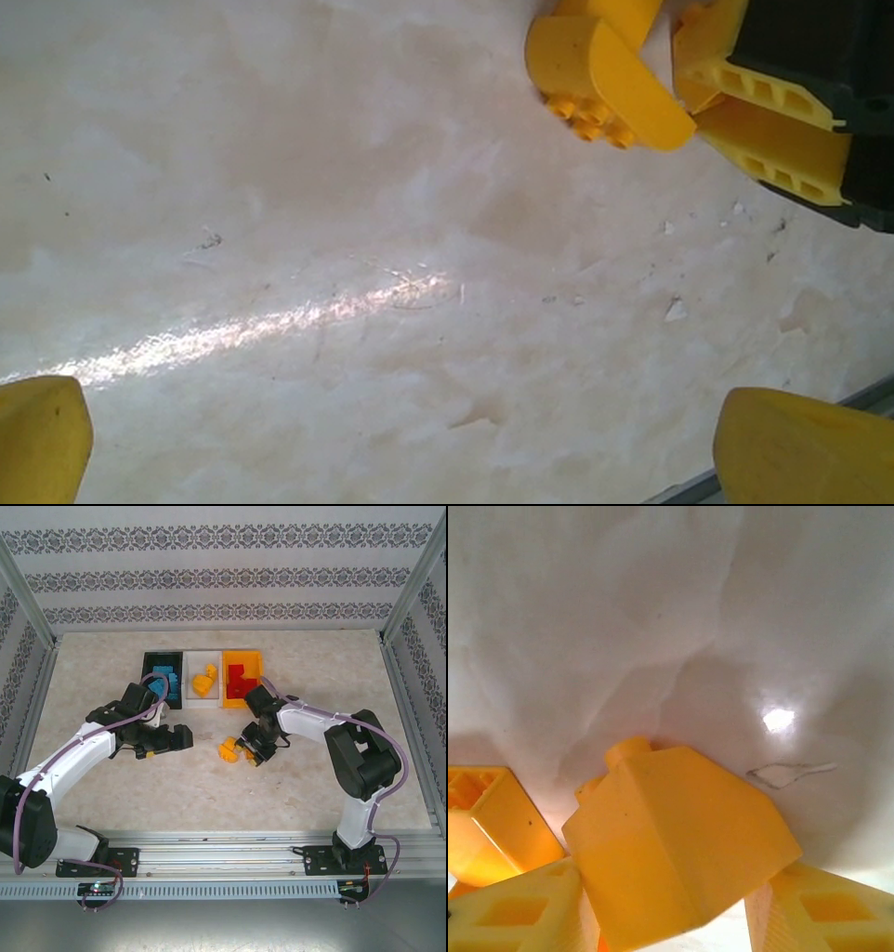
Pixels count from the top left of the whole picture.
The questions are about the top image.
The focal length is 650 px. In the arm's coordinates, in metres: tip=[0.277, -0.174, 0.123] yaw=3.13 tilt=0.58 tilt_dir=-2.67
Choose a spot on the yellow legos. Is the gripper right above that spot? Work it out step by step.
Yellow legos: pixel (607, 41)
Going straight down, the gripper lands at: (211, 231)
Error right in the image: about 0.116 m
Error up in the image: about 0.054 m
Image right, in the arm's axes = (cos(yaw), sin(yaw)) = (cos(3.13), sin(3.13)) = (-1.000, 0.012)
Image up, in the arm's axes = (-sin(yaw), cos(yaw)) = (-0.012, -1.000)
Move = error right * image right + error up * image up = 0.116 * (-1.000, 0.012) + 0.054 * (-0.012, -1.000) = (-0.117, -0.053) m
New position = tip + move = (0.277, -0.174) + (-0.117, -0.053) = (0.160, -0.227) m
Distance to move = sqrt((-0.117)^2 + (-0.053)^2) = 0.128 m
Lined up (within 0.02 m)? 0.128 >= 0.02, so no
